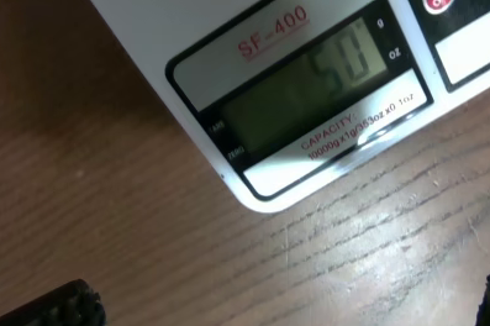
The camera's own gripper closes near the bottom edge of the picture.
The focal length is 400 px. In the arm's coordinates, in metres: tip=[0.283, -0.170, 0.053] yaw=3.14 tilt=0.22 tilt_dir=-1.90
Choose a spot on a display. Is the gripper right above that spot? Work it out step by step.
Display: at (319, 80)
Spot straight below the gripper: (278, 212)
Offset right in the image ≈ 0.012 m
Offset up in the image ≈ 0.052 m
Image right, in the arm's axes = (cos(yaw), sin(yaw)) = (cos(3.14), sin(3.14)) = (-1.000, 0.002)
Image up, in the arm's axes = (-sin(yaw), cos(yaw)) = (-0.002, -1.000)
Move = offset right × image right + offset up × image up = 0.012 × (-1.000, 0.002) + 0.052 × (-0.002, -1.000) = (-0.012, -0.052) m
Target = tip + move = (0.283, -0.170) + (-0.012, -0.052) = (0.271, -0.222) m
Distance to move = √((-0.012)² + (-0.052)²) = 0.053 m
Lined up (within 0.02 m)? 0.053 ≥ 0.02, so no
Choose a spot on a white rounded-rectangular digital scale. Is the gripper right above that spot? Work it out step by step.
White rounded-rectangular digital scale: at (307, 48)
Spot straight below the gripper: (278, 212)
Offset right in the image ≈ 0.008 m
Offset up in the image ≈ 0.062 m
Image right, in the arm's axes = (cos(yaw), sin(yaw)) = (cos(3.14), sin(3.14)) = (-1.000, 0.002)
Image up, in the arm's axes = (-sin(yaw), cos(yaw)) = (-0.002, -1.000)
Move = offset right × image right + offset up × image up = 0.008 × (-1.000, 0.002) + 0.062 × (-0.002, -1.000) = (-0.008, -0.062) m
Target = tip + move = (0.283, -0.170) + (-0.008, -0.062) = (0.275, -0.232) m
Distance to move = √((-0.008)² + (-0.062)²) = 0.063 m
Lined up (within 0.02 m)? 0.063 ≥ 0.02, so no
